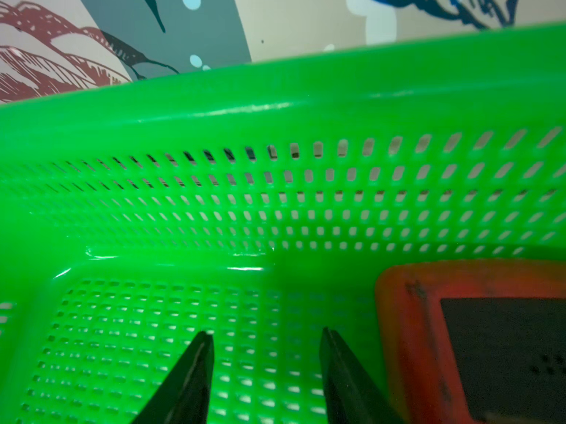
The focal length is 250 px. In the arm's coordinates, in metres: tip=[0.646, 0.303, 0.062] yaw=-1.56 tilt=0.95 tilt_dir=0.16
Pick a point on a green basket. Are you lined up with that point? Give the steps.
Green basket: at (127, 217)
Going straight down, the gripper lands at: (277, 342)
Gap right in the picture ≈ -0.071 m
Gap up in the picture ≈ 0.052 m
Picture right, in the arm's axes = (cos(yaw), sin(yaw)) = (cos(-1.56), sin(-1.56)) = (0.011, -1.000)
Picture up, in the arm's axes = (-sin(yaw), cos(yaw)) = (1.000, 0.011)
Move = gap right × picture right + gap up × picture up = -0.071 × (0.011, -1.000) + 0.052 × (1.000, 0.011) = (0.051, 0.072) m
Target = tip + move = (0.646, 0.303) + (0.051, 0.072) = (0.697, 0.375) m
Distance to move = √(0.051² + 0.072²) = 0.088 m
Lined up (within 0.02 m)? 0.088 ≥ 0.02, so no
